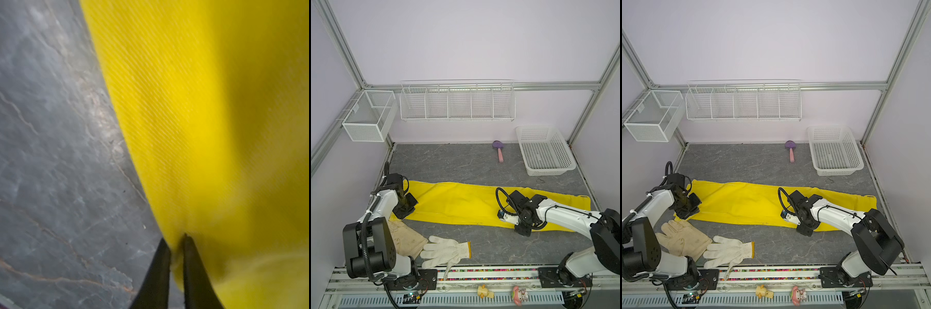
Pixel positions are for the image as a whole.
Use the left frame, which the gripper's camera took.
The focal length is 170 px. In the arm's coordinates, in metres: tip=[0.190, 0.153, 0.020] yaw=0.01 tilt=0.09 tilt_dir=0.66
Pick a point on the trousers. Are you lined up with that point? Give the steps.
Trousers: pixel (247, 133)
Where the gripper would land: (174, 249)
Gap right in the picture: about 0.033 m
Gap up in the picture: about 0.061 m
Picture right, in the arm's axes = (cos(yaw), sin(yaw)) = (cos(0.01), sin(0.01)) = (1.000, 0.010)
Picture up, in the arm's axes = (-sin(yaw), cos(yaw)) = (-0.010, 1.000)
Move = gap right * picture right + gap up * picture up = 0.033 * (1.000, 0.010) + 0.061 * (-0.010, 1.000) = (0.032, 0.061) m
New position = tip + move = (0.190, 0.153) + (0.032, 0.061) = (0.222, 0.214) m
Length of the move = sqrt(0.032^2 + 0.061^2) = 0.069 m
Lined up (within 0.02 m)? 0.069 >= 0.02, so no
